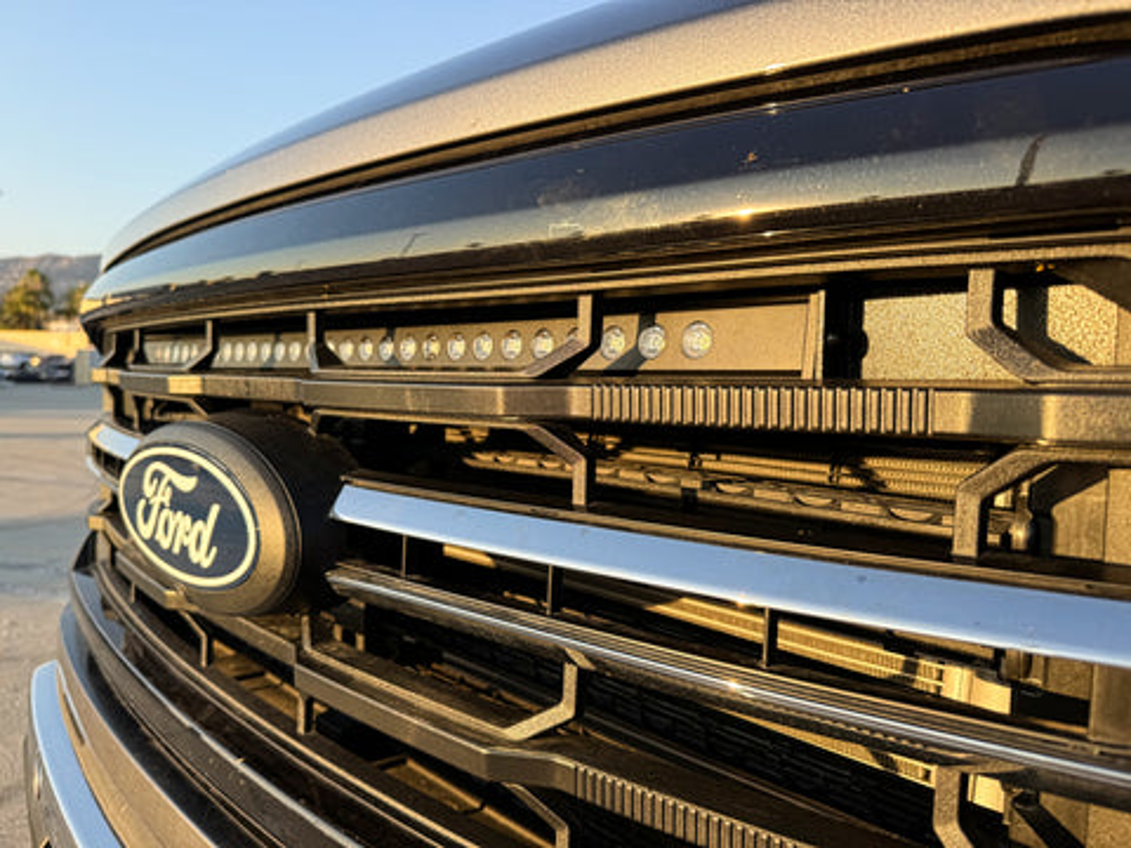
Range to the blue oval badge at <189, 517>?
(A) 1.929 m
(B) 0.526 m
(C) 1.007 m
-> (C)
